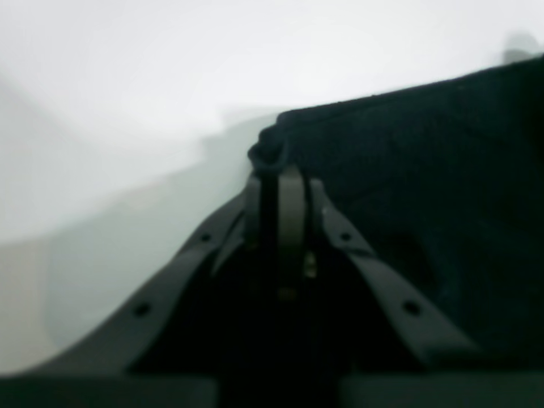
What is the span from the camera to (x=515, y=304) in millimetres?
118

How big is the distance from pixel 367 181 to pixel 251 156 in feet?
0.145

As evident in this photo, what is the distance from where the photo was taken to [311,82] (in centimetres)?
11.5

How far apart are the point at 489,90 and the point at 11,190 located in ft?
0.599

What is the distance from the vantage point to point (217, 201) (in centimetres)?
11.9

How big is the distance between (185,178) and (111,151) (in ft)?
0.093

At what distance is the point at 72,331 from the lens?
0.406 feet

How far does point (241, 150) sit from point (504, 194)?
104mm

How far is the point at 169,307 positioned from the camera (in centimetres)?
6.3

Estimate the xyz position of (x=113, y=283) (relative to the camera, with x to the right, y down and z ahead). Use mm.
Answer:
(-62, 31, 122)

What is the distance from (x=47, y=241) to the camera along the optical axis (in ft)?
0.391

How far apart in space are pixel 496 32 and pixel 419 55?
32 mm

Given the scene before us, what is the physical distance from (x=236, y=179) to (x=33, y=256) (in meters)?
0.083

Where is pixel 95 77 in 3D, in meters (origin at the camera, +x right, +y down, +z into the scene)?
(-0.063, -0.045, 0.113)

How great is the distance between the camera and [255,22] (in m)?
0.112

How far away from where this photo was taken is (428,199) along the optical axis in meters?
0.116

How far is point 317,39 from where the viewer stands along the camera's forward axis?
113 mm

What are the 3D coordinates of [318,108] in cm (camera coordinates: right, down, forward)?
(1.8, -3.6, 11.5)
